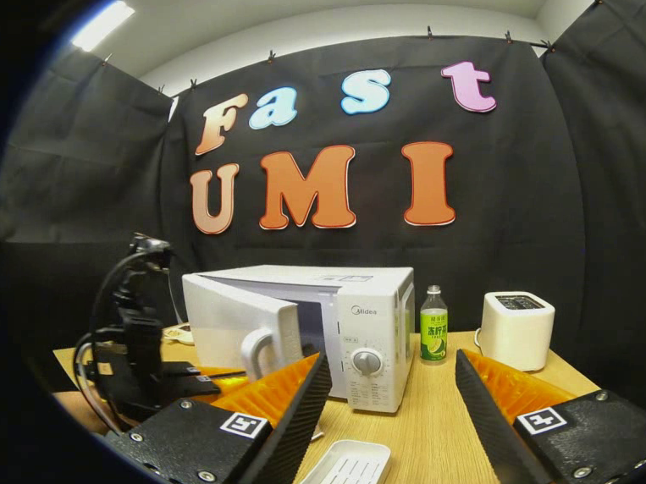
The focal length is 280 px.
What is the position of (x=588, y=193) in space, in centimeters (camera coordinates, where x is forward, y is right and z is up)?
(50.4, 79.4, 17.1)

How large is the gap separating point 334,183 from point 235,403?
79.5 cm

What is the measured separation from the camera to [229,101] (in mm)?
969

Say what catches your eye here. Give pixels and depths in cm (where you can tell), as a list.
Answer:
- white toaster [516,331]: 35.8 cm
- shallow white slotted tray [342,480]
- white microwave [361,321]: 33.6 cm
- table [437,448]
- green bottle [433,327]: 50.1 cm

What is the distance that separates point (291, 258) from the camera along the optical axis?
2.905 ft

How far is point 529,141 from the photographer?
606 millimetres

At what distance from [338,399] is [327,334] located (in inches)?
6.85

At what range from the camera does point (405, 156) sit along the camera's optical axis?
75.5cm

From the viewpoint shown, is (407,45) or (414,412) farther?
(407,45)

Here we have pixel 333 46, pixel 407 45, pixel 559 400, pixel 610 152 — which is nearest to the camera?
pixel 559 400

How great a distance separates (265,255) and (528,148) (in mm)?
967

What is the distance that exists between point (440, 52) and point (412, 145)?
0.504 meters

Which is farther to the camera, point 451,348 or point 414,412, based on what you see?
point 451,348

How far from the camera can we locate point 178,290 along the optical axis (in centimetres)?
106.0

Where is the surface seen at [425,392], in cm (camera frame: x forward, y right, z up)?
(39.6, 16.7, -31.8)

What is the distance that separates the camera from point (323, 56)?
2.877 ft

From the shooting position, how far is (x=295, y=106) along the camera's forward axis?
2.962ft

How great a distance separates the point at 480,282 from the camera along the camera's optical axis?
0.671 metres
